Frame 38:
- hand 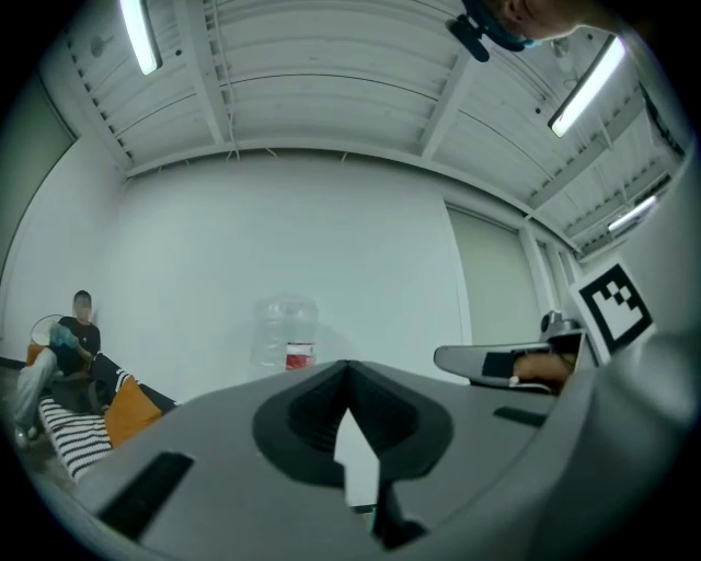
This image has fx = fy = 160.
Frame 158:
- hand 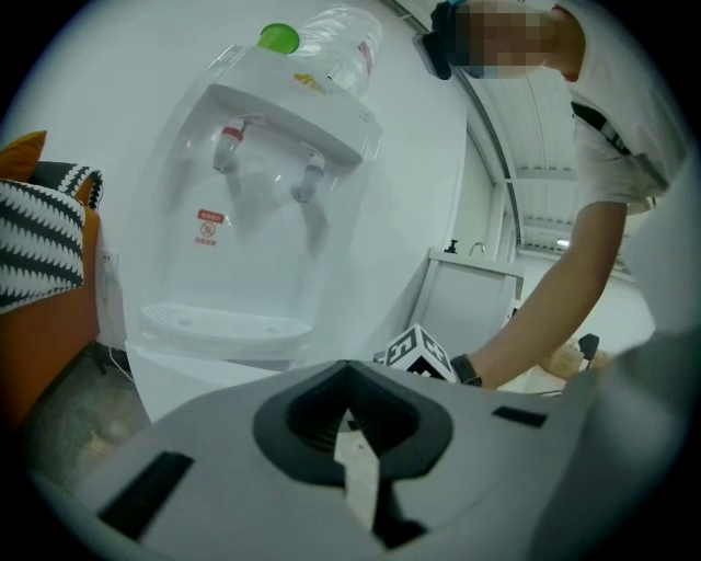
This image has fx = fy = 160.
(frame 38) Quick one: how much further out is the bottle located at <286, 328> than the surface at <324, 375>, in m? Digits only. 0.473
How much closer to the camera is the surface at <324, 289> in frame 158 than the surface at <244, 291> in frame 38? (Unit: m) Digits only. 0.574
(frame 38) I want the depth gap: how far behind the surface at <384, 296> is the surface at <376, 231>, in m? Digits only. 0.148
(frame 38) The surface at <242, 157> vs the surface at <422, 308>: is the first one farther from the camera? yes
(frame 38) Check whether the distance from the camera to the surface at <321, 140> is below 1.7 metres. yes
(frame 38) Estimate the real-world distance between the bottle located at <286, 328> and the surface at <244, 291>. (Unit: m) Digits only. 0.465
